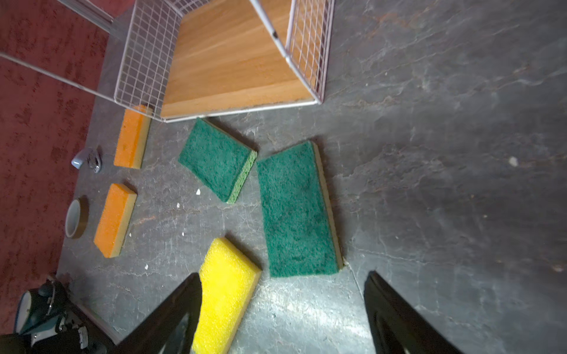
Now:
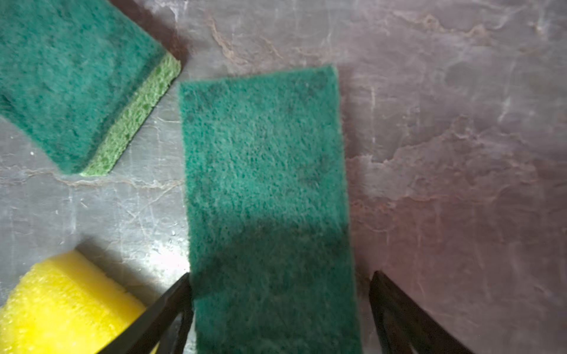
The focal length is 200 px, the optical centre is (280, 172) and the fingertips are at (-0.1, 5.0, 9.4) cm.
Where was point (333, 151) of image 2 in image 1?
[312, 174]
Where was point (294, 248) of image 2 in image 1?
[301, 219]
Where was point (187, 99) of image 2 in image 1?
[259, 166]
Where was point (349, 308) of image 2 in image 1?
[327, 244]
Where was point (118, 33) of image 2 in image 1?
[236, 149]
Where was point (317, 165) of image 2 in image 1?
[307, 182]
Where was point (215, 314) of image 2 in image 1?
[273, 251]
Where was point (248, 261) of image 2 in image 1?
[284, 227]
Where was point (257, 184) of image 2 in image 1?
[285, 194]
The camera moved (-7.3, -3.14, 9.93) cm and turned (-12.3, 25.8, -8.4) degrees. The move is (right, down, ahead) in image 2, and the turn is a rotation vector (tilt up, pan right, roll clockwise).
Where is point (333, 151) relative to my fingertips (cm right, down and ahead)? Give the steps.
Same point in image 1: (312, 174)
Lens distortion: small
With the camera's turn undone = (312, 174) rotated by (12.3, -25.8, 8.4) degrees = (222, 127)
Disparity in x = 222 - 333 = -111 px
Pixels from centre = 222 - 280 = -58 px
Depth = (focal length * move right - pixels from centre * move ahead) / disparity = (200 * (-7.3) - (-58) * 9.93) / (-111) = (-1460 - (-575.94)) / (-111) = -884.06 / (-111) = 8.0 cm
Right of the camera = (x - centre x) * depth / focal length = (333 - 280) * 8.0 / 200 = 2.1 cm
Down from the camera = (y - centre y) * depth / focal length = (151 - 172) * 8.0 / 200 = -0.8 cm
Offset = (right, down, depth) - fingertips = (2.1, -0.8, 8.0) - (-0.1, 5.0, 9.4) = (2.2, -5.8, -1.4) cm
Between the fingers? no
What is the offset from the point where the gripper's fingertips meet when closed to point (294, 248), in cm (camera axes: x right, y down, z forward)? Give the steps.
Same point in image 1: (301, 219)
Lens distortion: small
With the camera's turn undone = (301, 219) rotated by (12.3, -25.8, 8.4) degrees = (204, 172)
Disparity in x = 204 - 294 = -90 px
Pixels from centre = 204 - 280 = -76 px
Depth = (focal length * move right - pixels from centre * move ahead) / disparity = (200 * (-7.3) - (-76) * 9.93) / (-90) = (-1460 - (-754.68)) / (-90) = -705.32 / (-90) = 7.8 cm
Right of the camera ≈ 0.6 cm
Down from the camera ≈ 2.8 cm
Offset = (right, down, depth) - fingertips = (0.6, 2.8, 7.8) - (-0.1, 5.0, 9.4) = (0.7, -2.2, -1.6) cm
Between the fingers? no
